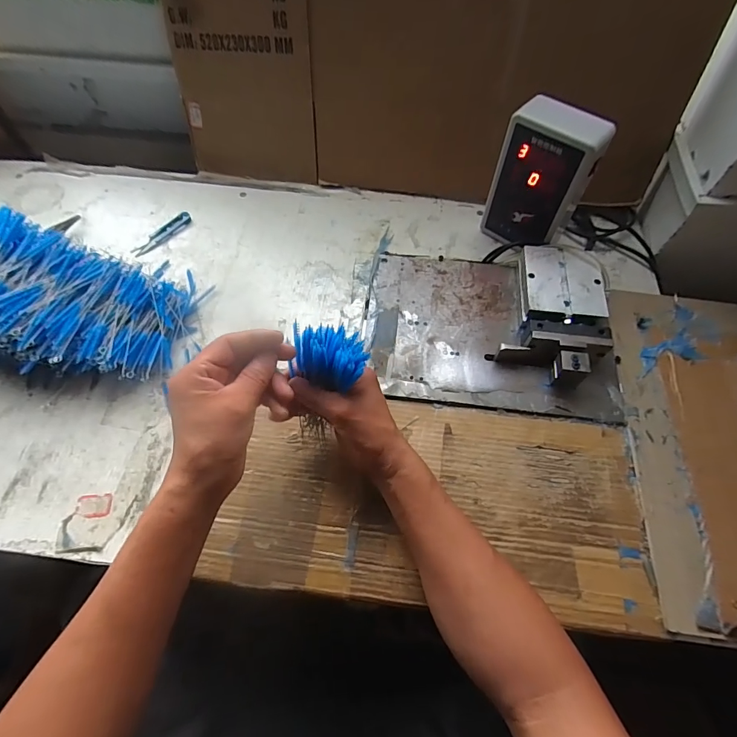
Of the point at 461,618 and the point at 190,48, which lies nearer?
the point at 461,618

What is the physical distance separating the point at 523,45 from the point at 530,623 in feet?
2.147

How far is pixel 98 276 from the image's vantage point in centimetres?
50.6

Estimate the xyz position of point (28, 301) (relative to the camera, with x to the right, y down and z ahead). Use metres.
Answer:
(-0.393, -0.078, 0.471)

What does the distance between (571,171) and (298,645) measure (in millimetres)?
658

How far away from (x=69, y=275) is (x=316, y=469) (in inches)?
15.11

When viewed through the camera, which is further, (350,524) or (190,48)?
(190,48)

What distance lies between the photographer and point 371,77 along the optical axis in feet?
1.956

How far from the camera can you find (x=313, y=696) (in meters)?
0.467

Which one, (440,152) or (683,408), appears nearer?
(683,408)

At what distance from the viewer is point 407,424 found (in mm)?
479

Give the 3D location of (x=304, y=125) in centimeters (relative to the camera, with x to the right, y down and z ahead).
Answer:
(-10.2, -38.8, 65.0)

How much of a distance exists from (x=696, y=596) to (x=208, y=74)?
919mm

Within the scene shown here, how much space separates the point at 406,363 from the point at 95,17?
0.729m

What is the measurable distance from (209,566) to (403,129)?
649 mm

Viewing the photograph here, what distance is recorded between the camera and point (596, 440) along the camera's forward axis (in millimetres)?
468

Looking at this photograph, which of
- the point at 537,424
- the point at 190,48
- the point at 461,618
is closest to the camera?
the point at 461,618

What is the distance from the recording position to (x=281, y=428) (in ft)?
1.562

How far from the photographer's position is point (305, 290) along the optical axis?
0.587 m

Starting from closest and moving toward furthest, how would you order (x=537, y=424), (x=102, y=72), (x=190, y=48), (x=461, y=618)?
(x=461, y=618), (x=537, y=424), (x=190, y=48), (x=102, y=72)

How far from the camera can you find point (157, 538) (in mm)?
293

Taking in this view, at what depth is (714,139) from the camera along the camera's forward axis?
513mm

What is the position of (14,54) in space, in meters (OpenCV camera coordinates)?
(-0.607, -0.537, 0.698)
